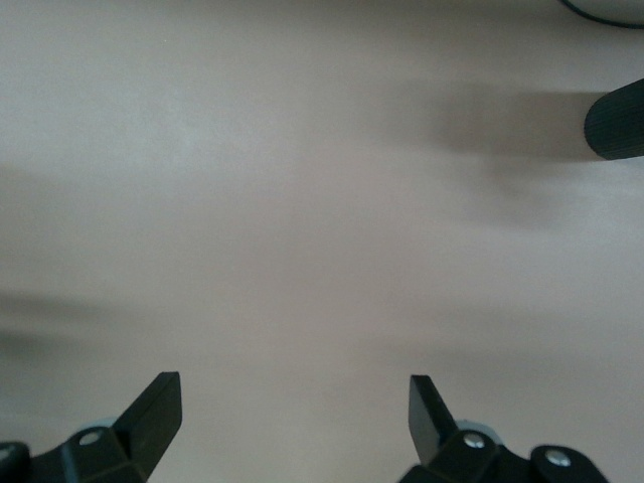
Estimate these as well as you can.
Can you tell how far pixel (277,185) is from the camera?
22.6 in
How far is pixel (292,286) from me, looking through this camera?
23.3 in
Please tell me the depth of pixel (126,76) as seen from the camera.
22.2 in
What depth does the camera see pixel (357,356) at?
23.6 in
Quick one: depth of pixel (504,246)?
22.5 in
